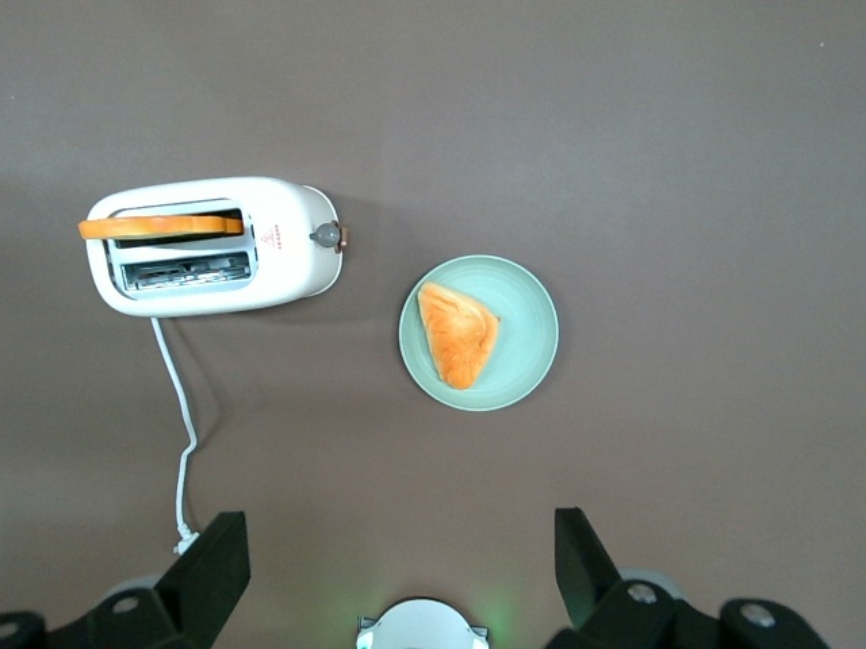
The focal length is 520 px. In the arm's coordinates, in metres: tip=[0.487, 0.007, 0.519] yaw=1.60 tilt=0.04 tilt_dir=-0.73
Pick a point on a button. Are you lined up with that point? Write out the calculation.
Button: pixel (326, 234)
Going straight down, the gripper lands at: (444, 306)
Offset right in the picture ≈ -0.114 m
Offset up in the picture ≈ 0.086 m
Picture right, in the arm's axes = (cos(yaw), sin(yaw)) = (cos(1.60), sin(1.60)) = (-0.029, 1.000)
Picture up, in the arm's axes = (-sin(yaw), cos(yaw)) = (-1.000, -0.029)
Move = offset right · picture right + offset up · picture up = -0.114 · (-0.029, 1.000) + 0.086 · (-1.000, -0.029) = (-0.083, -0.116) m
Target = tip + move = (0.487, 0.007) + (-0.083, -0.116) = (0.404, -0.109) m
Length of the move = √((-0.083)² + (-0.116)²) = 0.143 m
Lined up (within 0.02 m)? 0.143 ≥ 0.02, so no
